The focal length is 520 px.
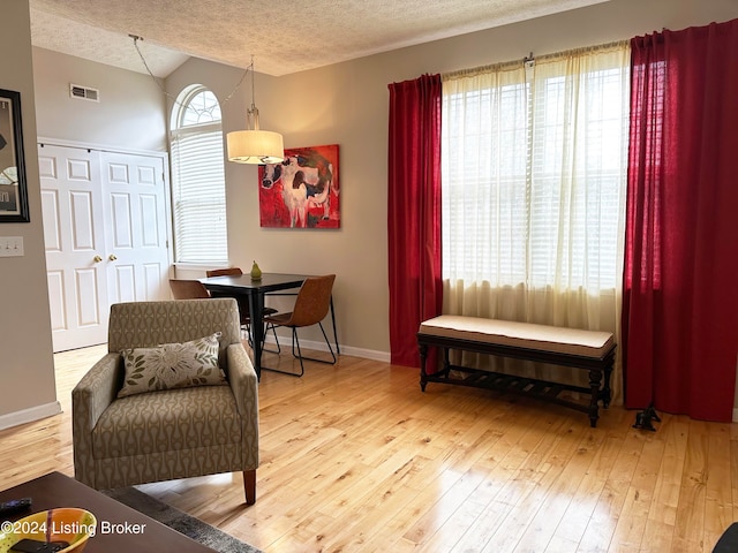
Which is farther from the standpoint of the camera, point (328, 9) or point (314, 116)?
point (314, 116)

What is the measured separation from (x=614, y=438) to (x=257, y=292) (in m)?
2.61

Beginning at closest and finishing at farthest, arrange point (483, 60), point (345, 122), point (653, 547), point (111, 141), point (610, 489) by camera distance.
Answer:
1. point (653, 547)
2. point (610, 489)
3. point (483, 60)
4. point (345, 122)
5. point (111, 141)

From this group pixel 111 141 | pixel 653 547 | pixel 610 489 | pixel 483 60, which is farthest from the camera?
pixel 111 141

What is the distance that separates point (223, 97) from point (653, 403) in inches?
189

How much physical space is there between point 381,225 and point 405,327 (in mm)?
900

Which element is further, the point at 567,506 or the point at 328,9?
the point at 328,9

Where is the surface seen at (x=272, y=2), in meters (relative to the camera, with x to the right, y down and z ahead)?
(-0.61, -1.74, 3.29)

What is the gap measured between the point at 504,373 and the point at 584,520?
5.71 ft

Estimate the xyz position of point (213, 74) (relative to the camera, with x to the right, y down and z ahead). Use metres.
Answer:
(-1.65, -2.15, 5.49)

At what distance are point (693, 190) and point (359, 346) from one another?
9.32ft

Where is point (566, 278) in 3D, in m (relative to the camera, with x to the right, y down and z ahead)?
(1.35, 0.01, 3.54)

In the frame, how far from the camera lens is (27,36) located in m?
3.19

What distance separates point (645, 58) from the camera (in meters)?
3.11

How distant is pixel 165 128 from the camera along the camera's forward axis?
238 inches

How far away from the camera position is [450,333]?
356 centimetres

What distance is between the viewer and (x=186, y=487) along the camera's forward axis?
243cm

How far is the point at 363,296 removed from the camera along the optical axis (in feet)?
15.1

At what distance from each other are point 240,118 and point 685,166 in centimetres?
402

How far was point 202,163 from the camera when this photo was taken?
19.0 feet

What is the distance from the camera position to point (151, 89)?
5.87m

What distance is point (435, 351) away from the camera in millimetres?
4098
